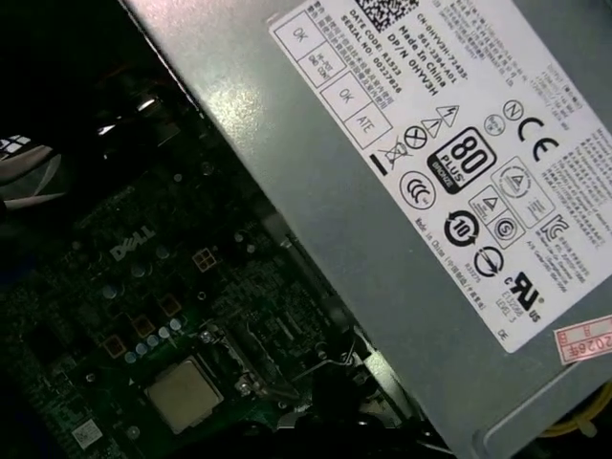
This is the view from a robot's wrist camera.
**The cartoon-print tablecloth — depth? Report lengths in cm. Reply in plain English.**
I don't see any cartoon-print tablecloth in this image.

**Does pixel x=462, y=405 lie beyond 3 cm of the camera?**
yes

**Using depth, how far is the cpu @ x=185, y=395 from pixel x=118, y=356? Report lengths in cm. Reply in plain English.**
Measured in 3D, the distance from the cpu @ x=185, y=395 to pixel x=118, y=356 is 4.2 cm.

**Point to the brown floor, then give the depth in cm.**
I can't answer that: there isn't a brown floor in the photo.

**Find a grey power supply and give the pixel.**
x=429, y=144

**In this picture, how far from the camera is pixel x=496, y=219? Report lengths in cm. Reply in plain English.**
Pixel x=496, y=219 sits 7.3 cm from the camera.

